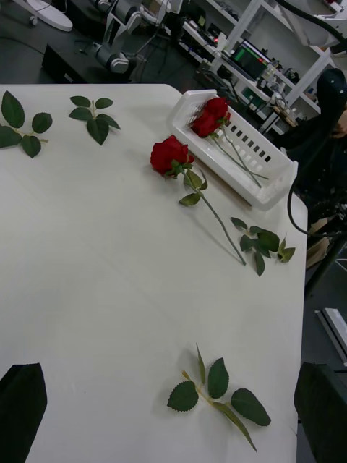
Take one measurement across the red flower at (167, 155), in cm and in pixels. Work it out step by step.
Real span ≈ 8.5 cm
Edge pixels: (151, 163), (187, 146)
Span in pixels = √((187 − 151)² + (163 − 146)²) = 40 px
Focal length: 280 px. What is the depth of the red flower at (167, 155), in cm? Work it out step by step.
Distance = focal length × real span / span in pixels = 280 × 8.5 / 40 = 59.5 cm
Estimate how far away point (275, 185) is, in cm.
84.6
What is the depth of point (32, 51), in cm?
234.0
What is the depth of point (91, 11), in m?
3.319
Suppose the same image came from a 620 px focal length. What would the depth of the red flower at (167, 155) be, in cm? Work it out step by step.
Distance = focal length × real span / span in pixels = 620 × 8.5 / 40 = 131.8 cm
